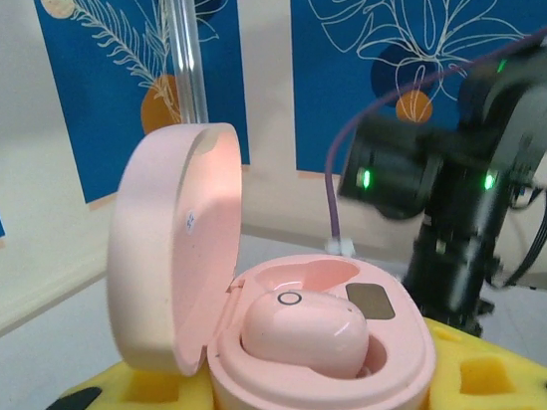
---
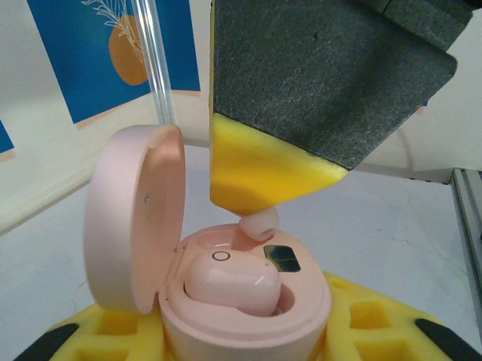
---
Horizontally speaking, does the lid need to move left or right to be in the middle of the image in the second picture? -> Right.
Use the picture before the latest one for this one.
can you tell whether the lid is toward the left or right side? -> Left.
